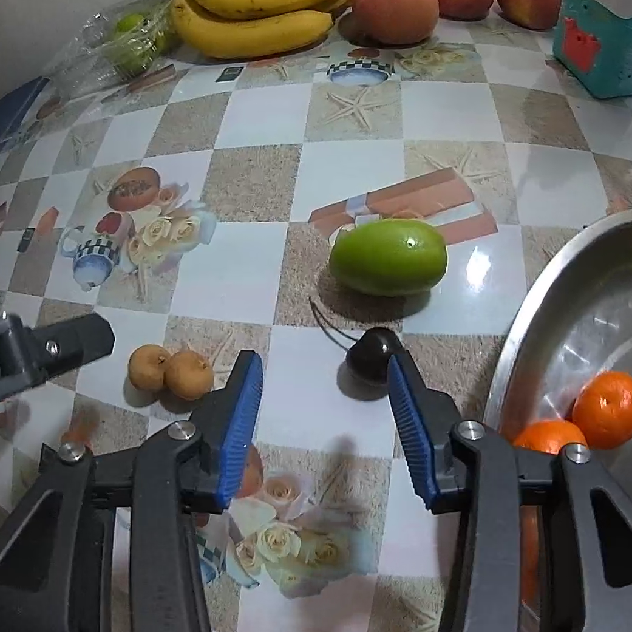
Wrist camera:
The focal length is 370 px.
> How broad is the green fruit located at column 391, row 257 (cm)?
Approximately 3.5 centimetres.
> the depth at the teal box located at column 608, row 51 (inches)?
Approximately 6.9 inches.
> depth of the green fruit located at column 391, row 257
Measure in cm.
Approximately 16.2 centimetres.
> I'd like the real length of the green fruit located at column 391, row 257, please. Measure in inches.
Approximately 2.2 inches.
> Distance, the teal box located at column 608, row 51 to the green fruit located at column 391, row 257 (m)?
Approximately 0.233 metres.
